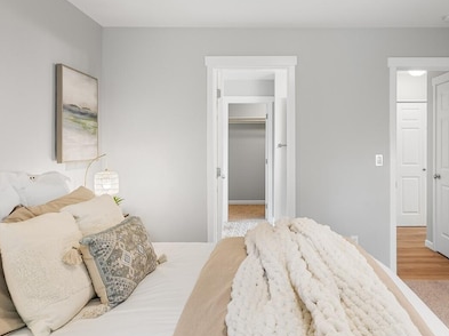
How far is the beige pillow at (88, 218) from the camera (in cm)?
181.5
